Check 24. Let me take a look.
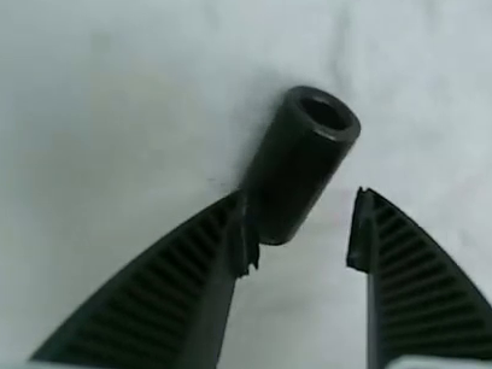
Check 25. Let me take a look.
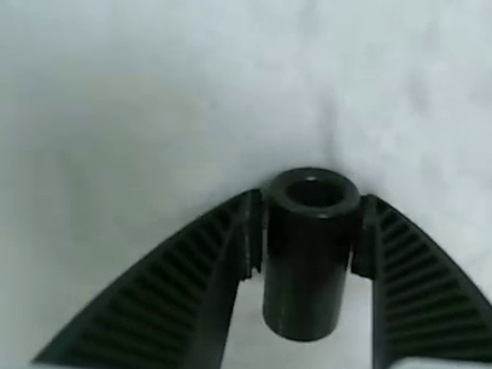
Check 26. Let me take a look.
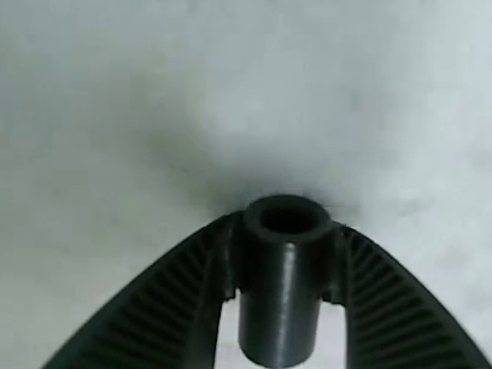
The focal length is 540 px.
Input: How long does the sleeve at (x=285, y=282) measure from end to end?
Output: 4.1 cm.
